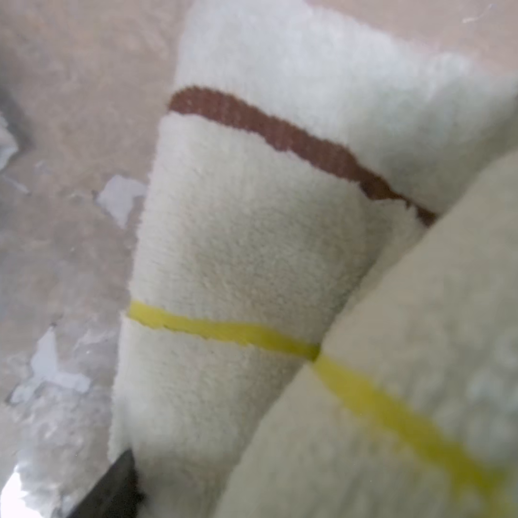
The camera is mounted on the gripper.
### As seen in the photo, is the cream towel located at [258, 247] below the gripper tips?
No

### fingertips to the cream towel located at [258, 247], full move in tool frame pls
Right by 0.3 cm; up by 5.8 cm; forward by 1.8 cm

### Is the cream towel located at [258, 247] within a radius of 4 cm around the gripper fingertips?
No

